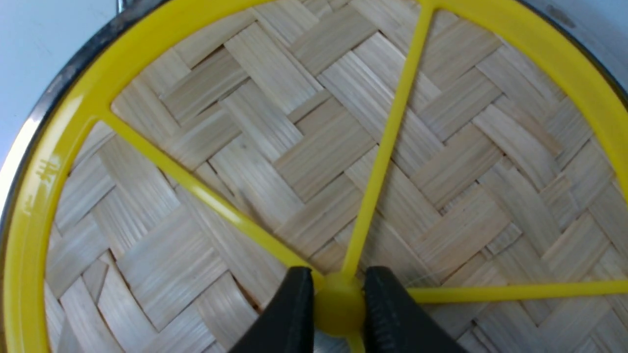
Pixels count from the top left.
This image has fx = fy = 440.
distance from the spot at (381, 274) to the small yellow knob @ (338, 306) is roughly 1.4 centimetres
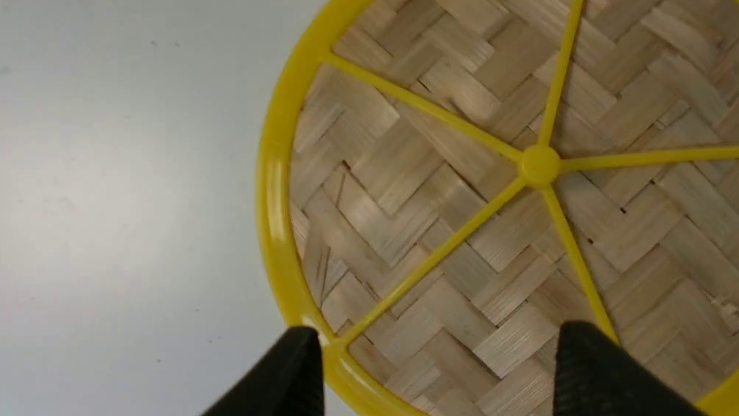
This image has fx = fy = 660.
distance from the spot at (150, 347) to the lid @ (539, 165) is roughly 18.1 centimetres
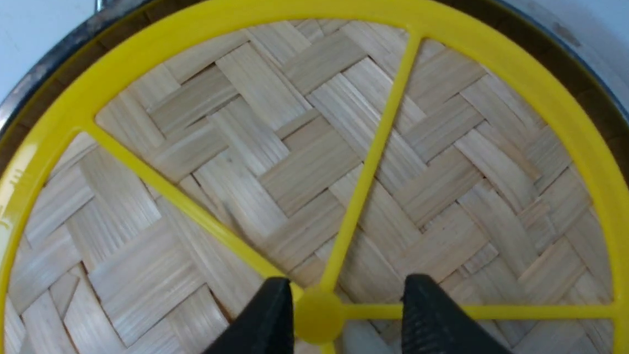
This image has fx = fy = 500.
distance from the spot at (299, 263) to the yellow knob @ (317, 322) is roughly 2.2 centimetres
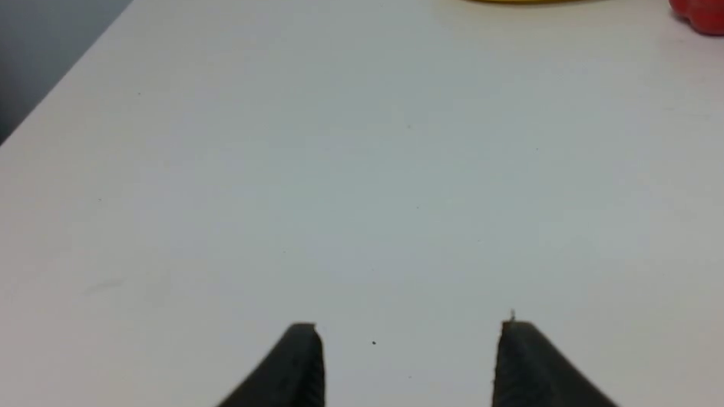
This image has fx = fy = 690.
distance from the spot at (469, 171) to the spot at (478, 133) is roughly 3.3 centimetres
